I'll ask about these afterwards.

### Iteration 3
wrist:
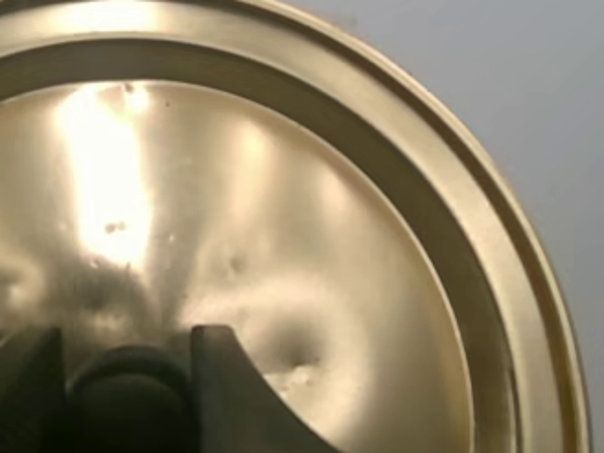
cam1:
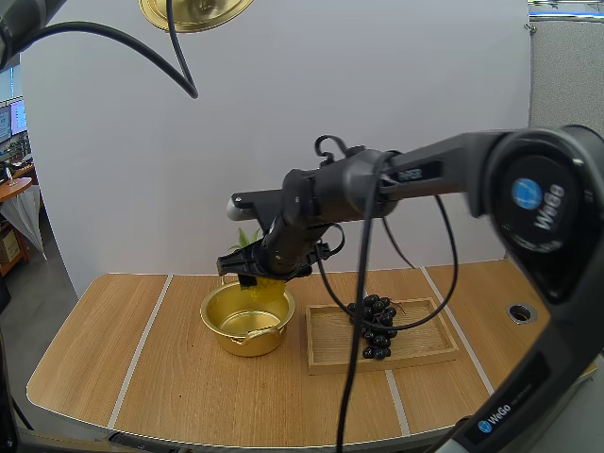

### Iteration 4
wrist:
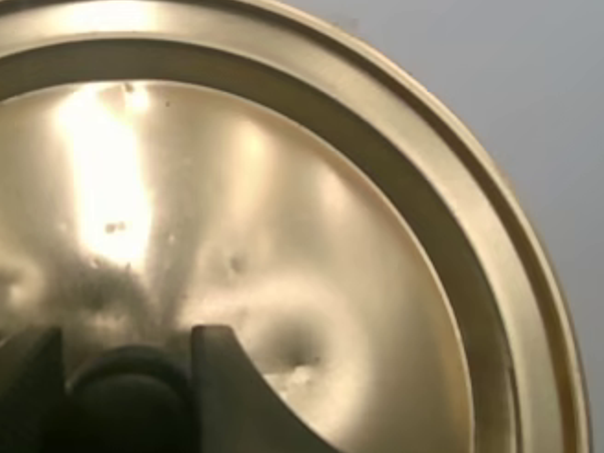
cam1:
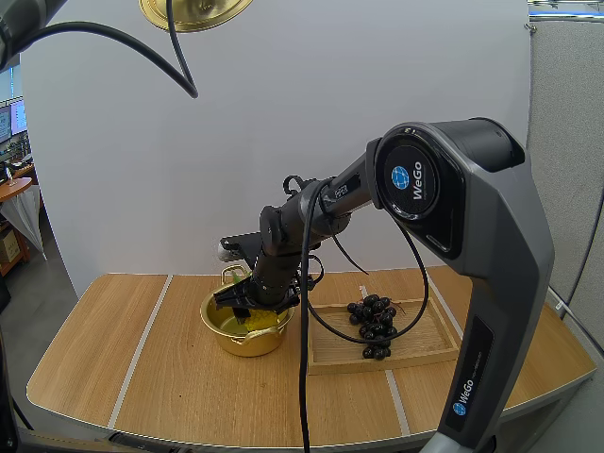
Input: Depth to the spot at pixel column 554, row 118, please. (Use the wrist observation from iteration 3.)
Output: 333 millimeters
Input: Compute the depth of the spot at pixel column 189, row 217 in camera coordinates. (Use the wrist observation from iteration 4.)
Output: 142 millimeters
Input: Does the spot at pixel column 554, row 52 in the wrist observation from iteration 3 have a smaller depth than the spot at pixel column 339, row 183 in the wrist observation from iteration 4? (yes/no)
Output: no
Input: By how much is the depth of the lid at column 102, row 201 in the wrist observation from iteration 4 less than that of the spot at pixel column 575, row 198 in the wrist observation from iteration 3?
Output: 193 millimeters
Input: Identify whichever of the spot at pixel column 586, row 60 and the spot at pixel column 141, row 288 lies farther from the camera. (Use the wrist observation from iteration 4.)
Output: the spot at pixel column 586, row 60
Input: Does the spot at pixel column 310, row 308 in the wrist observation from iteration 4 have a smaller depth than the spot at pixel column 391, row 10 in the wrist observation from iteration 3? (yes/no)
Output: yes
